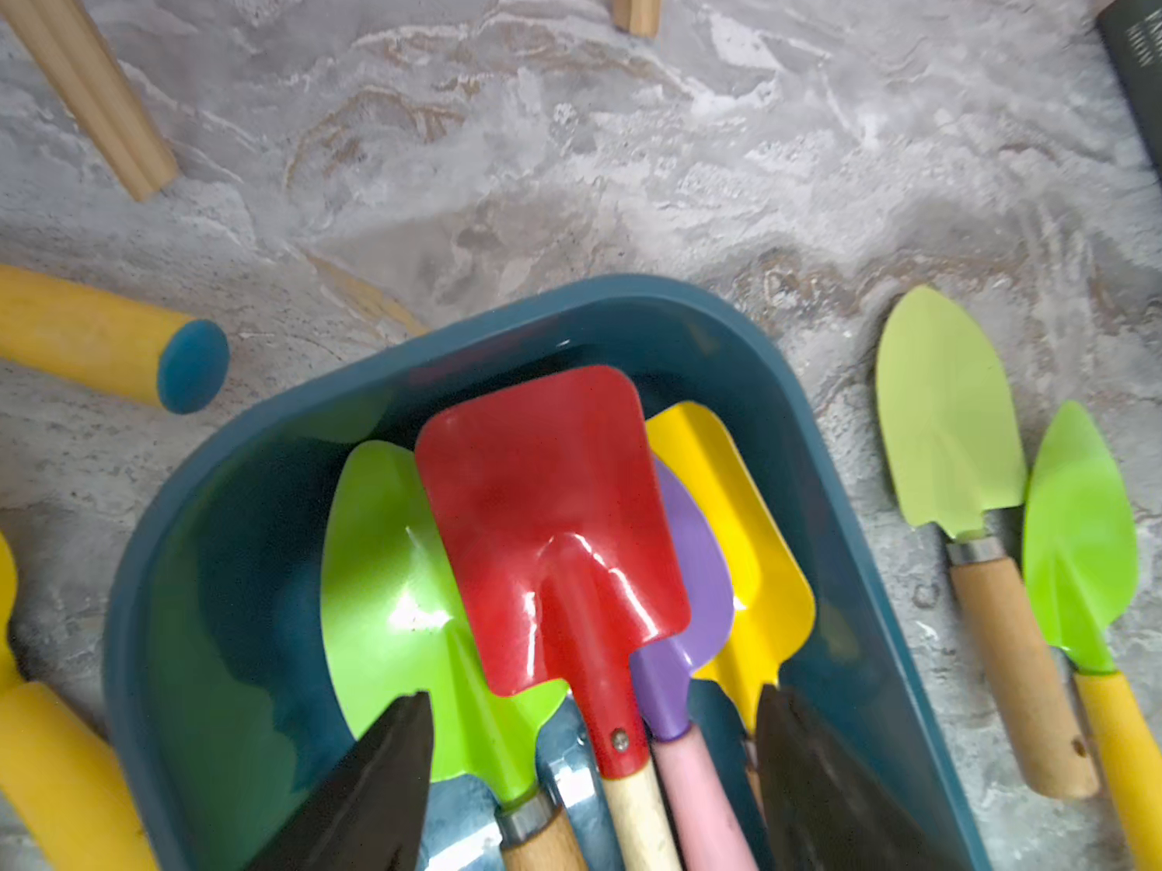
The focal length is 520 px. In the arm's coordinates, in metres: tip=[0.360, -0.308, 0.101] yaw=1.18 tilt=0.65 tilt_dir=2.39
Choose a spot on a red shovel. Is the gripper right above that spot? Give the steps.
Red shovel: at (549, 527)
Going straight down, the gripper lands at: (538, 621)
Error right in the picture ≈ 0.002 m
Error up in the picture ≈ 0.027 m
Picture right, in the arm's axes = (cos(yaw), sin(yaw)) = (cos(1.18), sin(1.18)) = (0.381, 0.925)
Picture up, in the arm's axes = (-sin(yaw), cos(yaw)) = (-0.925, 0.381)
Move = error right × picture right + error up × picture up = 0.002 × (0.381, 0.925) + 0.027 × (-0.925, 0.381) = (-0.024, 0.012) m
Target = tip + move = (0.360, -0.308) + (-0.024, 0.012) = (0.336, -0.296) m
Length of the move = √((-0.024)² + 0.012²) = 0.027 m
Lined up (within 0.02 m)? 0.027 ≥ 0.02, so no
